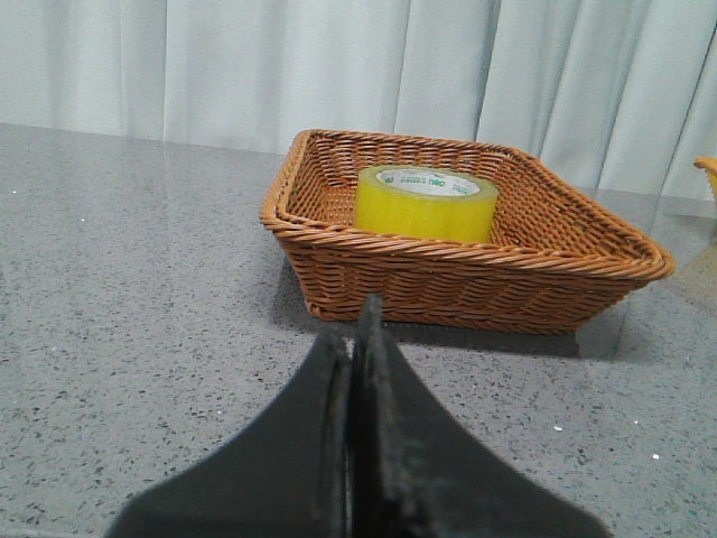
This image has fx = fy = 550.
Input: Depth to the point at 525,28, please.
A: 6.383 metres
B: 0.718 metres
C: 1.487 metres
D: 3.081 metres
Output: B
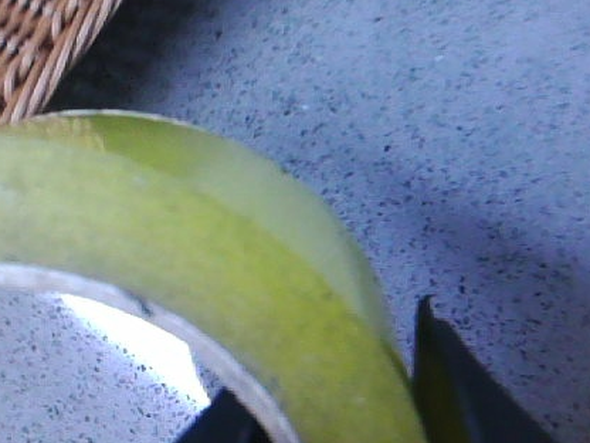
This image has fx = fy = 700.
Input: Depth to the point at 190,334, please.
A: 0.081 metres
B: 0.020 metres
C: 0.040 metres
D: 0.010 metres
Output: A
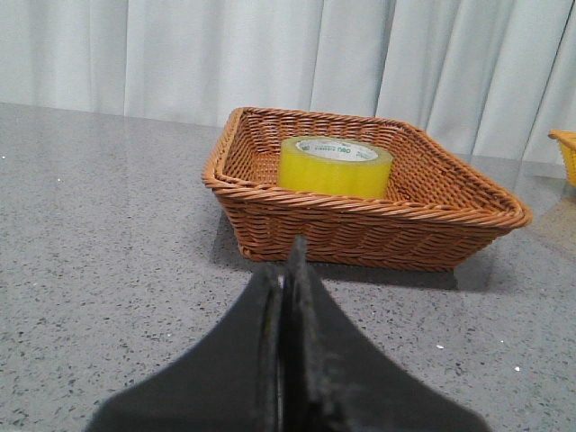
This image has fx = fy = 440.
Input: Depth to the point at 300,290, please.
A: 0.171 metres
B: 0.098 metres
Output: B
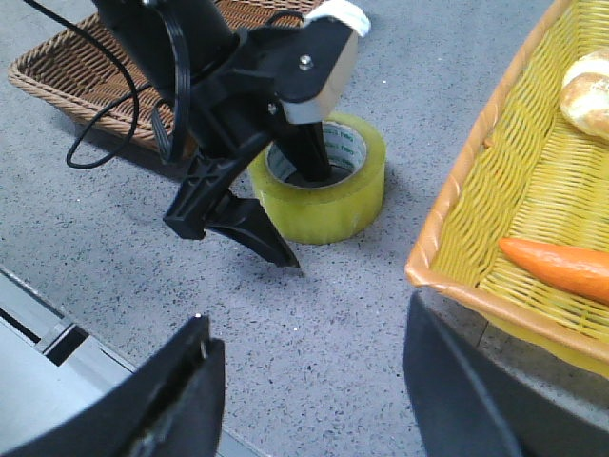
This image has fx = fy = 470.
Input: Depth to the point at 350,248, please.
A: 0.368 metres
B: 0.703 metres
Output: A
